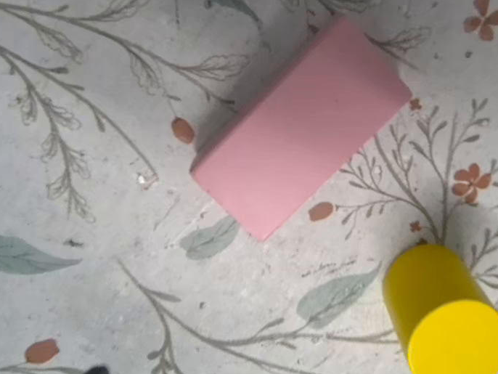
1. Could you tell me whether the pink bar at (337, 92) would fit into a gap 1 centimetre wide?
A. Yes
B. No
B
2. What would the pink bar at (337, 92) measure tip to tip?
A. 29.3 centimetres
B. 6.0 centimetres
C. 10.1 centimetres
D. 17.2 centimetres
B
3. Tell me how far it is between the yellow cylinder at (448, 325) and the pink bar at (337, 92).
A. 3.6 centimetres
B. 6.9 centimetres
B
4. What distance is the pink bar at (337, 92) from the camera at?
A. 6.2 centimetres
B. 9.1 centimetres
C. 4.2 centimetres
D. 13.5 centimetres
D
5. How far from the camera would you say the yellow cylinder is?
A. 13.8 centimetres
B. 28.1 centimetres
A
